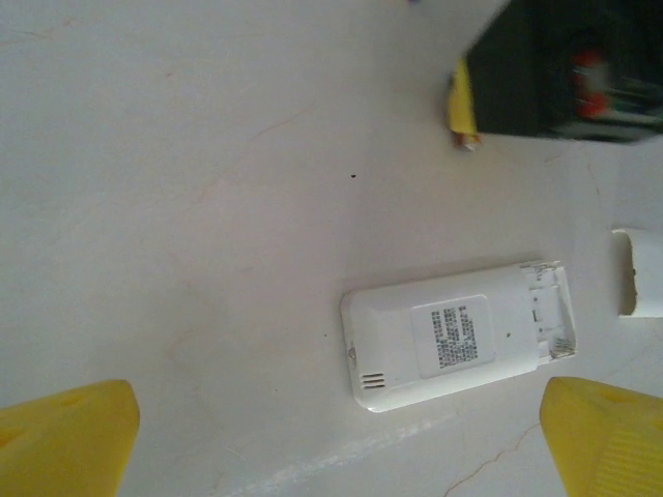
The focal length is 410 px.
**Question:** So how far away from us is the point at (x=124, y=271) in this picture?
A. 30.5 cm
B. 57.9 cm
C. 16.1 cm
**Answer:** C. 16.1 cm

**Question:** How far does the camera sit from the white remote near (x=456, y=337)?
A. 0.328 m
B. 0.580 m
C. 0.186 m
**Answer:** C. 0.186 m

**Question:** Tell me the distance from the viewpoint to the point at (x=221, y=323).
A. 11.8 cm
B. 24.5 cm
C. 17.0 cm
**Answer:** C. 17.0 cm

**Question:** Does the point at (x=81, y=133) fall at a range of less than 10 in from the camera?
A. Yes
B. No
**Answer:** A. Yes

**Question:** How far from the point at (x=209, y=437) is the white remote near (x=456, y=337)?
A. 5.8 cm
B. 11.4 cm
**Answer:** B. 11.4 cm

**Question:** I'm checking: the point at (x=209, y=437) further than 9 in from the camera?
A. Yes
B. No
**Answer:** B. No

